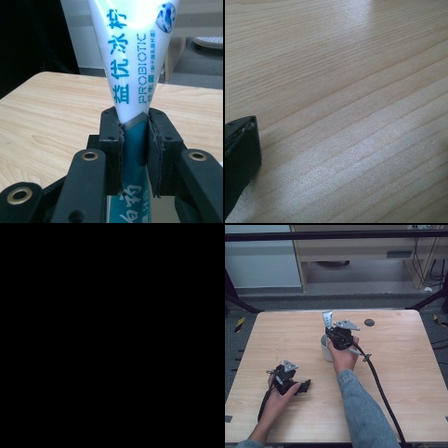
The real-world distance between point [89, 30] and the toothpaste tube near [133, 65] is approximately 150.1 centimeters.
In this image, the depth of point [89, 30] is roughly 146.1 centimeters.
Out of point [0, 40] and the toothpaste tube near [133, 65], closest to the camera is the toothpaste tube near [133, 65].
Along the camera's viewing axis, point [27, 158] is 27.9 centimeters out.
